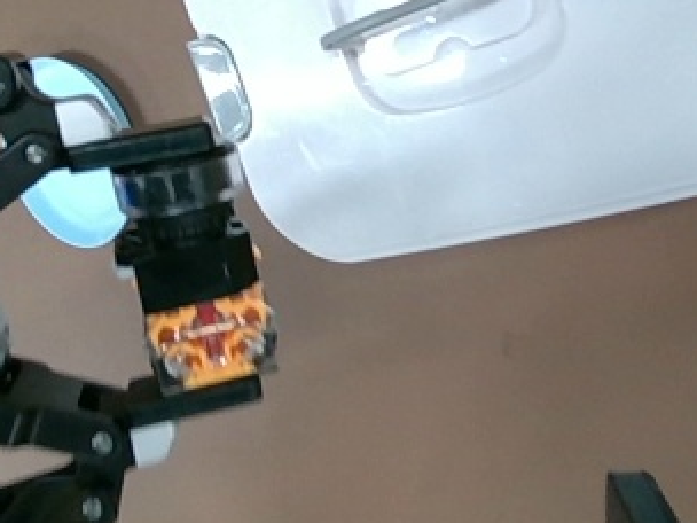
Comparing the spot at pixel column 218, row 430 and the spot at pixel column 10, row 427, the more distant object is the spot at pixel column 218, row 430.
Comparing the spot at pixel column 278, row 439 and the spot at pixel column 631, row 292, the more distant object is the spot at pixel column 278, row 439.
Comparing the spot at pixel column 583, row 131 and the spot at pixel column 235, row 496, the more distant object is the spot at pixel column 235, row 496.
